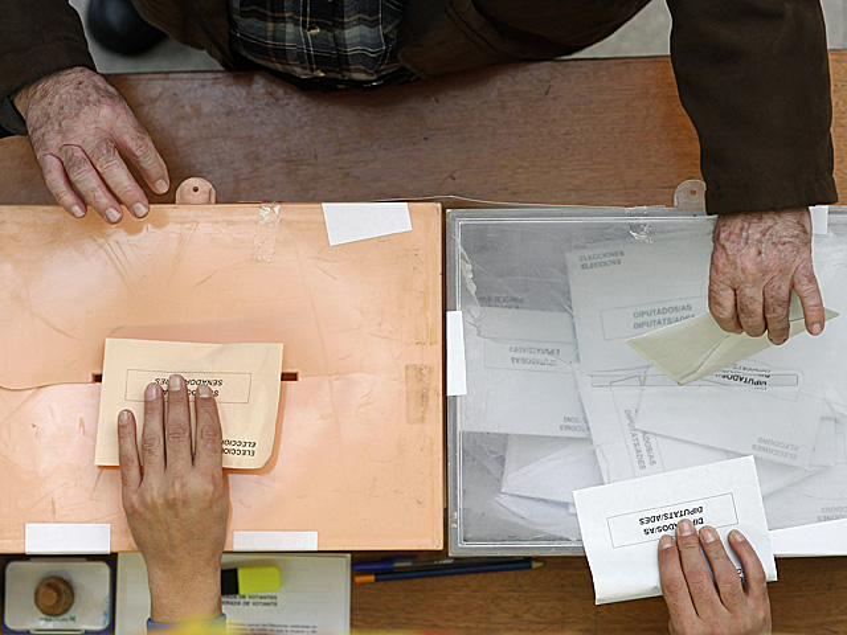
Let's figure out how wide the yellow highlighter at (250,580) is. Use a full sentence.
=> The true width of the yellow highlighter at (250,580) is 0.03 m.
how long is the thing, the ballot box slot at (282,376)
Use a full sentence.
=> The longest measurement of the ballot box slot at (282,376) is around 0.18 m.
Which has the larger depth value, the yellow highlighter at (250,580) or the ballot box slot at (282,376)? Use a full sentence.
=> Of the yellow highlighter at (250,580) and the ballot box slot at (282,376), the one with the larger depth is the yellow highlighter.
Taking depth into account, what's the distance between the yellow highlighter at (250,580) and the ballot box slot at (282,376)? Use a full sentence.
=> A string stretched from the yellow highlighter at (250,580) to the ballot box slot at (282,376) would measure 0.30 m.
